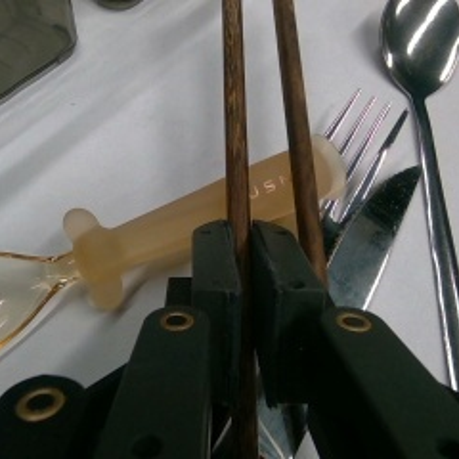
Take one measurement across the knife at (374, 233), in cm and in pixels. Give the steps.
True size ≈ 1.5 cm
Edge pixels: (348, 223), (392, 241)
Size in the image = sqrt((392 - 348)^2 + (241 - 223)^2) = 48 px
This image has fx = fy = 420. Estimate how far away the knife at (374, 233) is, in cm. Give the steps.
Distance = focal length * true size / size in the image = 420 * 1.5 / 48 = 13.1 cm
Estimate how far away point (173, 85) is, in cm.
15.7
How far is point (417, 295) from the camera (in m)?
0.125
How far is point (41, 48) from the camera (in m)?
0.143
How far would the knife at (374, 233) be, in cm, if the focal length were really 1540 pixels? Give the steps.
Distance = focal length * true size / size in the image = 1540 * 1.5 / 48 = 48.1 cm
